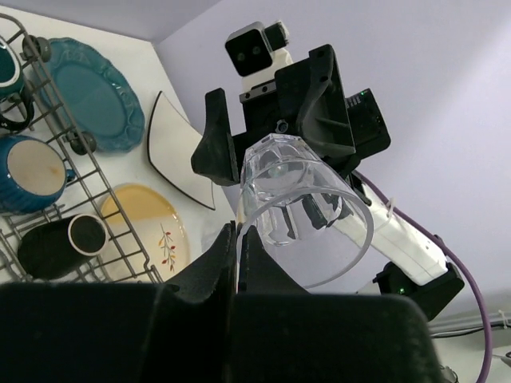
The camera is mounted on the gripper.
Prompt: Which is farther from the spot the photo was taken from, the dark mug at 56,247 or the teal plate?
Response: The teal plate.

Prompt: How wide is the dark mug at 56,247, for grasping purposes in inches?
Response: ~2.3 inches.

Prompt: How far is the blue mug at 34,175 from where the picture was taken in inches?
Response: ~12.9 inches.

